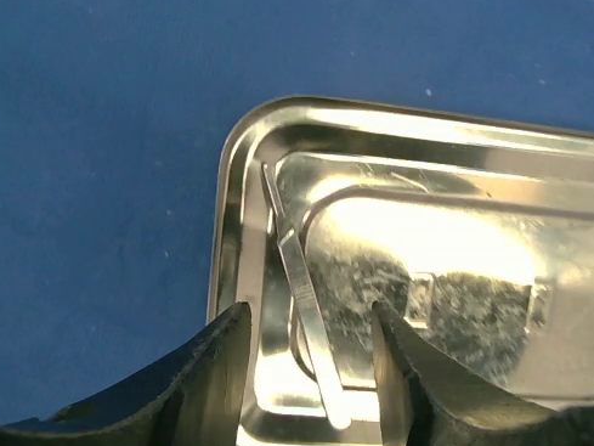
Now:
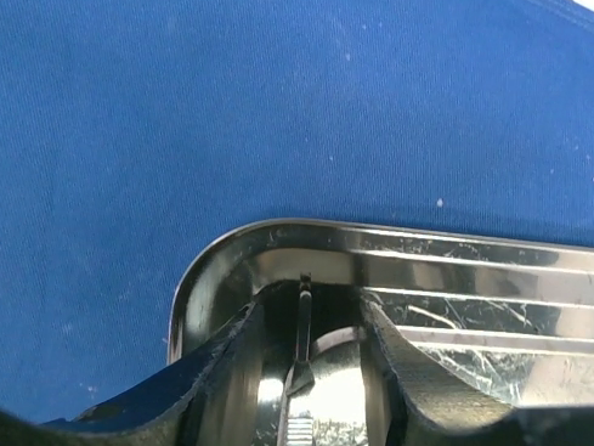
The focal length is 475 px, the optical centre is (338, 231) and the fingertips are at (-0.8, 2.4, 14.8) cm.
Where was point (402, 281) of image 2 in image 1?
[390, 152]
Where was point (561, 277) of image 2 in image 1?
[505, 153]
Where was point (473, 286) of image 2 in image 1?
[441, 158]
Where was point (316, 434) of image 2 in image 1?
[325, 271]
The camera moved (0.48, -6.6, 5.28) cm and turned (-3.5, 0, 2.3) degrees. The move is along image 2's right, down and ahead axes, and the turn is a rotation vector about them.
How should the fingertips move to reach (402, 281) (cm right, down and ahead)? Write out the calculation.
In image 1: (390, 152)
Lens distortion: small
Without the rotation = (390, 152) rotated by (3.5, 0, -2.3) degrees = (387, 120)
Shift in y = 120 - 281 = -161 px
Pixels from centre = 120 - 231 = -111 px
Depth = (focal length × move down - pixels from centre × move ahead) / shift = (475 × (-6.6) - (-111) × 5.28) / (-161) = (-3135 - (-586.08)) / (-161) = -2548.92 / (-161) = 15.8 cm
Right of the camera = (x - centre x) × depth / focal length = (402 - 338) × 15.8 / 475 = 2.1 cm
Down from the camera = (y - centre y) × depth / focal length = (281 - 231) × 15.8 / 475 = 1.7 cm
From the fingertips = (right, down, depth) - fingertips = (2.1, 1.7, 15.8) - (-0.8, 2.4, 14.8) = (2.9, -0.7, 1.0) cm
Between the fingers? maybe
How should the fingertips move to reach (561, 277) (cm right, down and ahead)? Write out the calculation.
In image 1: (505, 153)
Lens distortion: small
Without the rotation = (505, 153) rotated by (3.5, 0, -2.3) degrees = (503, 116)
Shift in y = 116 - 277 = -161 px
Pixels from centre = 116 - 231 = -115 px
Depth = (focal length × move down - pixels from centre × move ahead) / shift = (475 × (-6.6) - (-115) × 5.28) / (-161) = (-3135 - (-607.2)) / (-161) = -2527.8 / (-161) = 15.7 cm
Right of the camera = (x - centre x) × depth / focal length = (561 - 338) × 15.7 / 475 = 7.4 cm
Down from the camera = (y - centre y) × depth / focal length = (277 - 231) × 15.7 / 475 = 1.5 cm
From the fingertips = (right, down, depth) - fingertips = (7.4, 1.5, 15.7) - (-0.8, 2.4, 14.8) = (8.2, -0.9, 0.9) cm
Between the fingers? no
